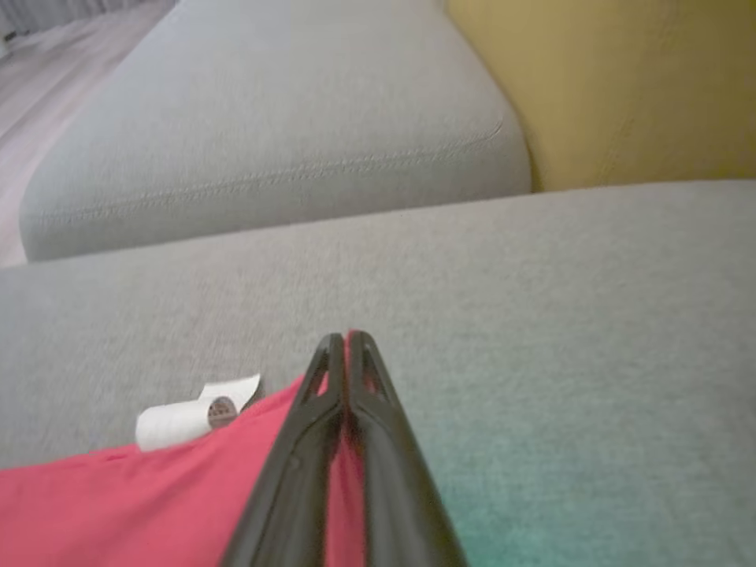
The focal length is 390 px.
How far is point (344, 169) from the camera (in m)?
0.350
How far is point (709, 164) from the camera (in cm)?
29.6
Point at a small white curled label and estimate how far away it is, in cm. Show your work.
Location: (191, 413)
Edges: (135, 438), (260, 386)
Apparent size = √((260 − 135)² + (438 − 386)²) = 135 px
Actual size ≈ 5.1 cm
Depth = focal length × actual size / apparent size = 390 × 5.1 / 135 = 14.7 cm
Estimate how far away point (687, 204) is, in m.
0.223
